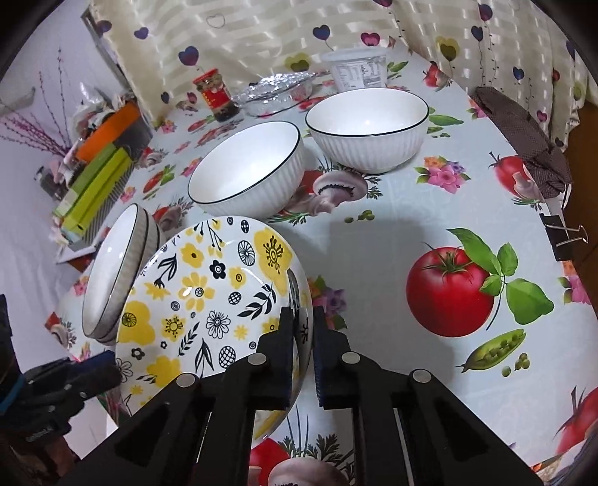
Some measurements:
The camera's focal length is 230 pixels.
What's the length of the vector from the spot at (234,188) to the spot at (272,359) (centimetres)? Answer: 20.7
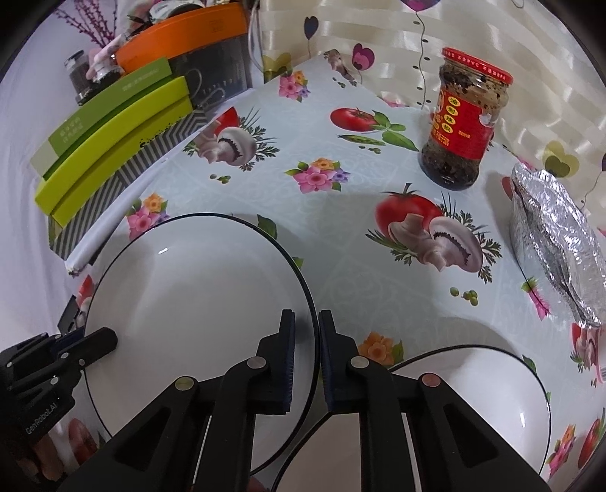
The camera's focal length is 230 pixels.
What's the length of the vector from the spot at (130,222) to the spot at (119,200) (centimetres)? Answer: 10.2
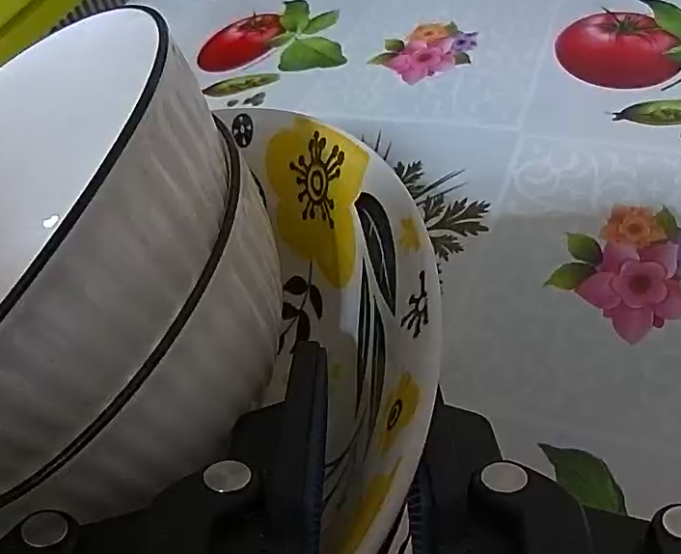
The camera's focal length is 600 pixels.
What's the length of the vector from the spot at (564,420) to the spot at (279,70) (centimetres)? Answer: 25.9
